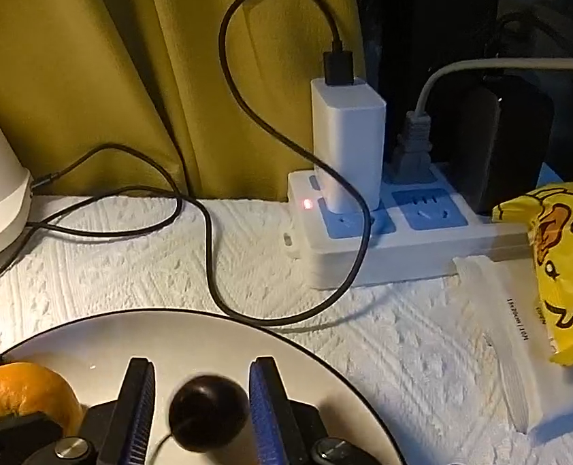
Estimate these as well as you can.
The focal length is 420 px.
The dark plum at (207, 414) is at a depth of 114 mm.
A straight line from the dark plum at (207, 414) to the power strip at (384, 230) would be 123 mm long.
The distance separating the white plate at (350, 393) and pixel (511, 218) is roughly 115 mm.
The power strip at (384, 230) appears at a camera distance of 200 mm.
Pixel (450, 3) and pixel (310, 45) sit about 105 mm from each other.
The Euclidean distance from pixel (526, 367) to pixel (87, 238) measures 246 mm.
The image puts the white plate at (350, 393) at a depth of 128 mm.
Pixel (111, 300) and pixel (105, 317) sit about 51 mm from each other.
